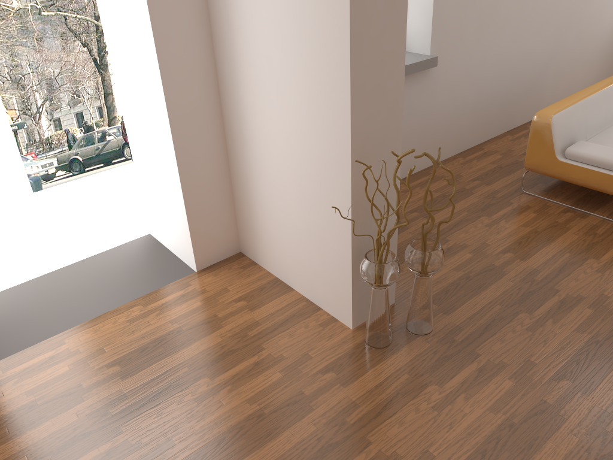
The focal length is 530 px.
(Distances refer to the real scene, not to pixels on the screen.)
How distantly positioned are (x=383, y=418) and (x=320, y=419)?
0.29 meters

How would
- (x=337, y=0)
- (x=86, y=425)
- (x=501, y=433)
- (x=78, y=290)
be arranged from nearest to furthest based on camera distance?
(x=337, y=0)
(x=501, y=433)
(x=86, y=425)
(x=78, y=290)

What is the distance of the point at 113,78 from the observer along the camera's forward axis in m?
4.83

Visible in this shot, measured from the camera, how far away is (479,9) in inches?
176

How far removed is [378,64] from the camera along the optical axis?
2.34m

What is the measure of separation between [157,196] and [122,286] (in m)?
0.87

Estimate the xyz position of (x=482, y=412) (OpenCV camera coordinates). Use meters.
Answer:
(0.80, 0.83, 2.43)

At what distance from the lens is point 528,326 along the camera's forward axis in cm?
291

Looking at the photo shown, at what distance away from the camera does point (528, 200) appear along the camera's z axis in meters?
4.16

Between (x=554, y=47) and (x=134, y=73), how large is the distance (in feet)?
14.3

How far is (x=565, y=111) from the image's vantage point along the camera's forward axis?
4.01 metres

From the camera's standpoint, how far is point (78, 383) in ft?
8.89

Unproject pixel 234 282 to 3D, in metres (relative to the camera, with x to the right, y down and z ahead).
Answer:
(-0.46, 0.34, 3.41)

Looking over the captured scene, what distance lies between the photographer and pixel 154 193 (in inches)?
143

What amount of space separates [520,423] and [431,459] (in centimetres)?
46

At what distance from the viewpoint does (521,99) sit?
5435mm

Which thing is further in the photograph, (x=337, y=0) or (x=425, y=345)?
(x=425, y=345)

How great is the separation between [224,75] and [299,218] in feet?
3.06

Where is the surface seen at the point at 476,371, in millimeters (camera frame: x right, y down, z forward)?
(846, 705, 2645)

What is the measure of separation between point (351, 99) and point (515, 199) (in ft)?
7.86

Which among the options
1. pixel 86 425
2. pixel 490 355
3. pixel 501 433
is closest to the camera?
pixel 501 433

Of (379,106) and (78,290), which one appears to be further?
(78,290)

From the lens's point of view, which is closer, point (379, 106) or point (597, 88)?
point (379, 106)
